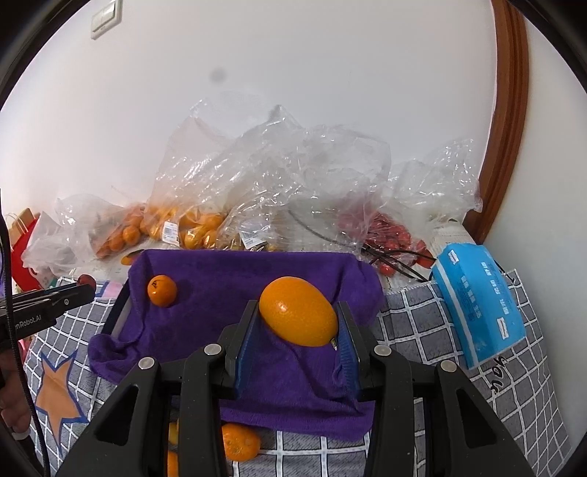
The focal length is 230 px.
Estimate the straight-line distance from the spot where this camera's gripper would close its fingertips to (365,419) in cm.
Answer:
12.1

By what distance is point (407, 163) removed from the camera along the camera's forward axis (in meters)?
0.367

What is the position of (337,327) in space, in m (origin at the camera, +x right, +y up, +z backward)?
(0.019, -0.037, -0.103)

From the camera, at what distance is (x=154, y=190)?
33.8 centimetres

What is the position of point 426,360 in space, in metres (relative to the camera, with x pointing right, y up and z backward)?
(0.145, -0.124, -0.204)

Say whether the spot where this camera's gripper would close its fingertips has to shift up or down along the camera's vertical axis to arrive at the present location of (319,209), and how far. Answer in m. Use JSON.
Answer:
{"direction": "up", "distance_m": 0.087}

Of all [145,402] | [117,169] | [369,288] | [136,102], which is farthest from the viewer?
[117,169]

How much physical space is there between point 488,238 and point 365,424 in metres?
0.509

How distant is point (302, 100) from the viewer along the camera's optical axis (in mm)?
308

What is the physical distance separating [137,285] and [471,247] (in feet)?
1.545

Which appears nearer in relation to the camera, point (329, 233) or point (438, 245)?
point (329, 233)

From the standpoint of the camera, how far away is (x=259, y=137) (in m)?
0.316

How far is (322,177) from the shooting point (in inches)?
9.76

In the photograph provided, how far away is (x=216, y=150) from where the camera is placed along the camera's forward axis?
31.0cm

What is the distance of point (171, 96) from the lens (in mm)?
285

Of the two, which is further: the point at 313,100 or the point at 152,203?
the point at 152,203

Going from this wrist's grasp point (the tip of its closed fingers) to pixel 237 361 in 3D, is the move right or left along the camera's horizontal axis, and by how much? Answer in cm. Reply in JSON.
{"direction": "left", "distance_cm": 2.2}

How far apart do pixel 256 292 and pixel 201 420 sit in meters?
0.246

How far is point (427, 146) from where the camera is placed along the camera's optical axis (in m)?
0.345

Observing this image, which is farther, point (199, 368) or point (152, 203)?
point (152, 203)

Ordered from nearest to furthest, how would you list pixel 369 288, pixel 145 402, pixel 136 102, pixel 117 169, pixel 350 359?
pixel 145 402, pixel 350 359, pixel 369 288, pixel 136 102, pixel 117 169

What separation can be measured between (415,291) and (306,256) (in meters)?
0.153

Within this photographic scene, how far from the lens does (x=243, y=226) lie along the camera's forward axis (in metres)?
0.324

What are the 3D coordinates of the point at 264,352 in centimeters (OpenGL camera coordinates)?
(-3.6, -11.2, -22.7)

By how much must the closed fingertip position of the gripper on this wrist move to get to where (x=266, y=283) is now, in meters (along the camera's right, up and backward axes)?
(-0.042, -0.008, -0.167)

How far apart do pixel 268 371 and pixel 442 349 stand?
19.8 centimetres

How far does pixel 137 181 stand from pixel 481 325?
25.16 inches
